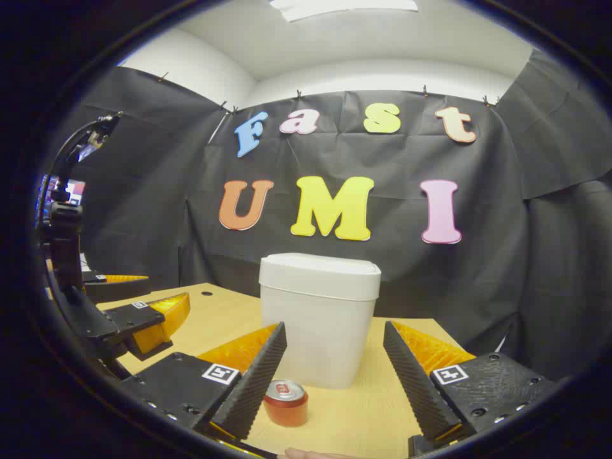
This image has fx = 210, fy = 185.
Query: The spot at <343, 180>: more than 400 mm from the lens or not? (yes/no)
Result: Yes
Query: distance from camera to the spot at <321, 391> (millimetres)?
Result: 269 mm
Query: What's the distance to the spot at <386, 280> from the camera position (millimetres)?
Result: 736 mm
Query: How far from the camera would you say the spot at <428, 273> is (millimetres)?
Result: 674 mm
Query: Say which is nearer to the lens: the spot at <335, 319> or the spot at <377, 136>.
Result: The spot at <335, 319>
Query: what is distance of the spot at <460, 125> to the camera
Answer in millimetres.
Result: 653 mm
